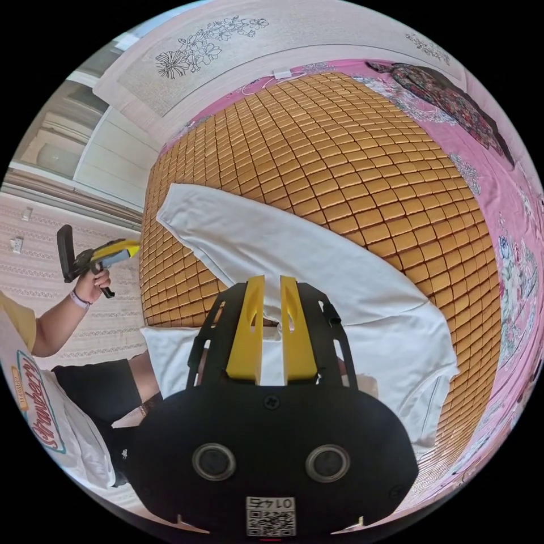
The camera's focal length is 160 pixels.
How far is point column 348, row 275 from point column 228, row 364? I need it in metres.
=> 0.169 m
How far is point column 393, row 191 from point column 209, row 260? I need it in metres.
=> 0.304 m
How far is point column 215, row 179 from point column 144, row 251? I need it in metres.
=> 0.287 m
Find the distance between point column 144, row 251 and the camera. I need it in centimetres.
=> 36.7 cm
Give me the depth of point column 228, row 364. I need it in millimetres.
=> 61 mm
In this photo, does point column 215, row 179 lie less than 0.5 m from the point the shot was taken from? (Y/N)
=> Y
